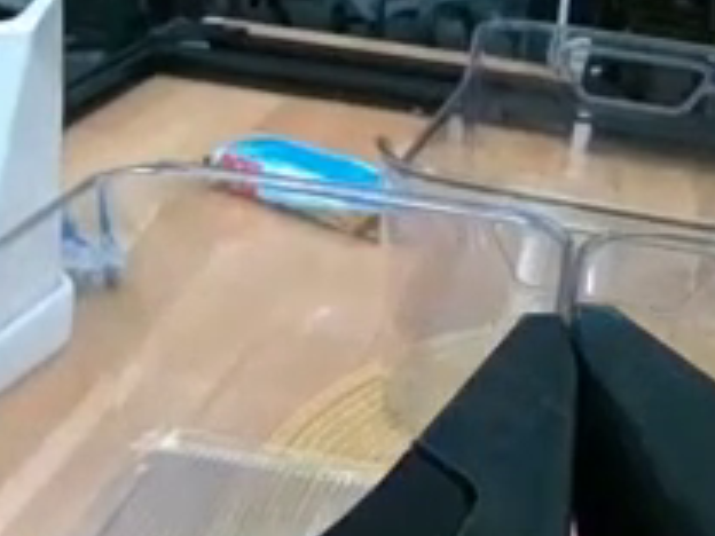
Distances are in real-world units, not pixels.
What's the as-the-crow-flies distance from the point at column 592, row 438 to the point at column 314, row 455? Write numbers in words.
thirty-three centimetres
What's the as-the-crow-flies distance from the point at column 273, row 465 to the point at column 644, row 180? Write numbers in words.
thirty-four centimetres
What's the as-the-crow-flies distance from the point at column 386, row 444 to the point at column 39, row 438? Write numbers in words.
twelve centimetres
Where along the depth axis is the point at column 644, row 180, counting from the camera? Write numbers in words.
sixty-five centimetres
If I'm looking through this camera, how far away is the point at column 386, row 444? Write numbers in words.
forty-two centimetres
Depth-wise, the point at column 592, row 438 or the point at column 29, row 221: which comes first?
the point at column 592, row 438
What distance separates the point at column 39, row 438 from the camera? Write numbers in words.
forty-one centimetres
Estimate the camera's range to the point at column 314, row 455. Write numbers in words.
forty-one centimetres
